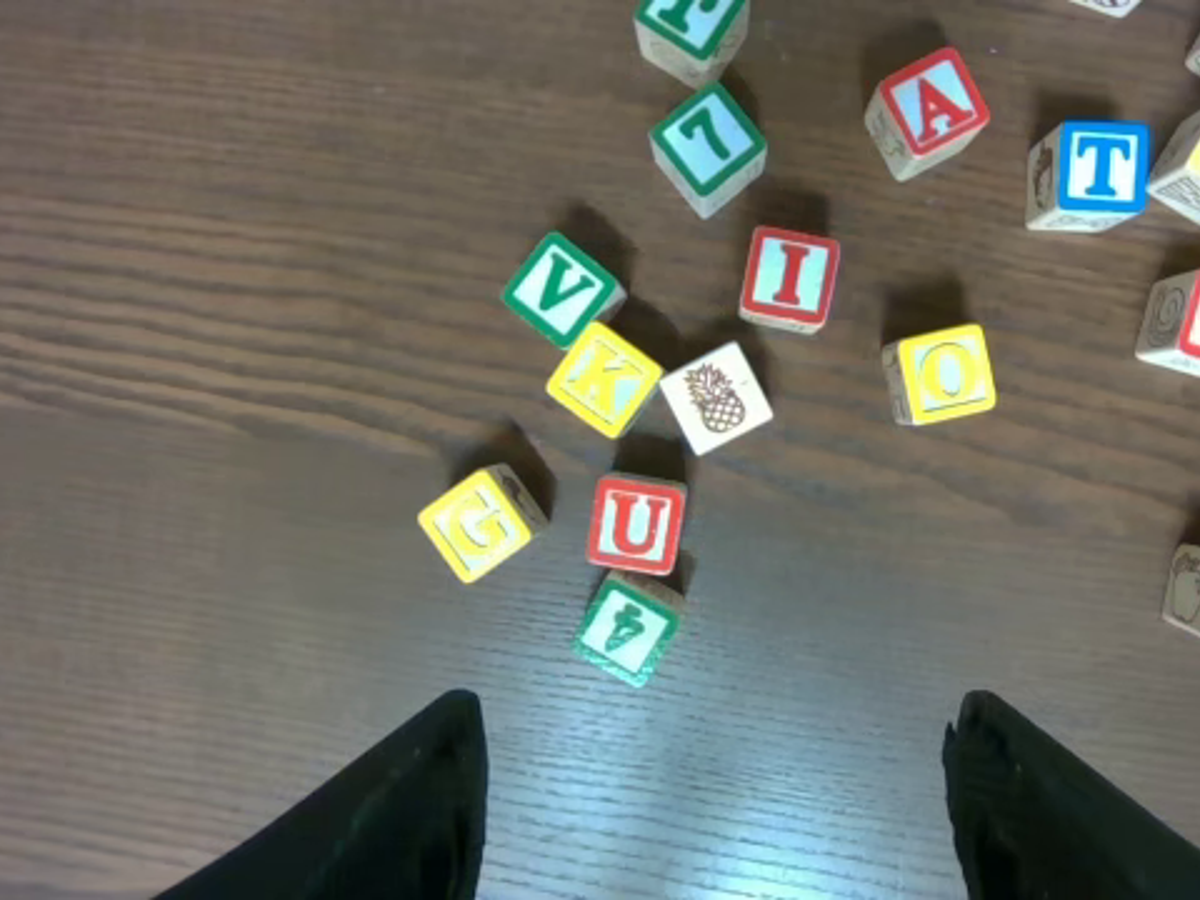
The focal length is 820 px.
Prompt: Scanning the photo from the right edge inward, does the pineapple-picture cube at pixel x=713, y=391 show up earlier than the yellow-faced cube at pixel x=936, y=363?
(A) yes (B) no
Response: B

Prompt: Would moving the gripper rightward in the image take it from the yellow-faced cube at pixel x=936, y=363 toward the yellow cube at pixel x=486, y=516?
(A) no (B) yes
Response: A

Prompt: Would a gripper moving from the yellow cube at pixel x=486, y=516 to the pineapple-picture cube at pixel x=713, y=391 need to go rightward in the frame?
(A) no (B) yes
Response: B

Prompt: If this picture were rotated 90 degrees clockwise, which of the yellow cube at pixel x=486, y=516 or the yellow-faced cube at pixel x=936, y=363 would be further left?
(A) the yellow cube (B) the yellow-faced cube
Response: A

